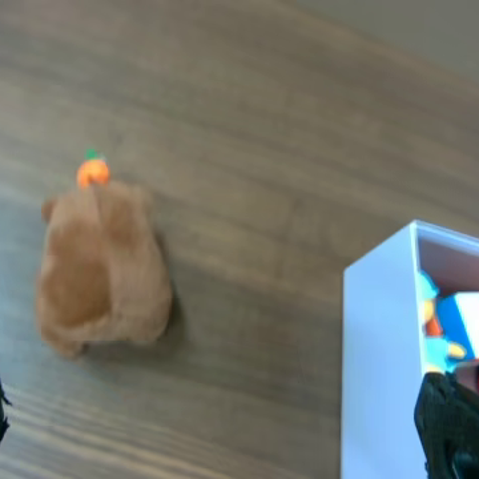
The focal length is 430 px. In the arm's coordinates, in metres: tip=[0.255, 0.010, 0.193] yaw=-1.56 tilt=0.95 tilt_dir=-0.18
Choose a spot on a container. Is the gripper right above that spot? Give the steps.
Container: at (470, 265)
Going straight down, the gripper lands at: (127, 436)
Offset right in the image ~ 0.240 m
Offset up in the image ~ 0.120 m
Image right, in the arm's axes = (cos(yaw), sin(yaw)) = (cos(-1.56), sin(-1.56)) = (0.011, -1.000)
Image up, in the arm's axes = (-sin(yaw), cos(yaw)) = (1.000, 0.011)
Move = offset right * image right + offset up * image up = 0.240 * (0.011, -1.000) + 0.120 * (1.000, 0.011) = (0.123, -0.239) m
Target = tip + move = (0.255, 0.010) + (0.123, -0.239) = (0.378, -0.229) m
Distance to move = sqrt(0.123**2 + (-0.239)**2) = 0.269 m
Lined up (within 0.02 m)? 0.269 >= 0.02, so no
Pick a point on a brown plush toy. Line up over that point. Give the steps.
Brown plush toy: at (103, 281)
Going straight down, the gripper lands at: (127, 436)
Offset right in the image ~ -0.026 m
Offset up in the image ~ 0.071 m
Image right, in the arm's axes = (cos(yaw), sin(yaw)) = (cos(-1.56), sin(-1.56)) = (0.011, -1.000)
Image up, in the arm's axes = (-sin(yaw), cos(yaw)) = (1.000, 0.011)
Move = offset right * image right + offset up * image up = -0.026 * (0.011, -1.000) + 0.071 * (1.000, 0.011) = (0.071, 0.027) m
Target = tip + move = (0.255, 0.010) + (0.071, 0.027) = (0.326, 0.037) m
Distance to move = sqrt(0.071**2 + 0.027**2) = 0.076 m
Lined up to begin with (within 0.02 m)? 0.076 >= 0.02, so no
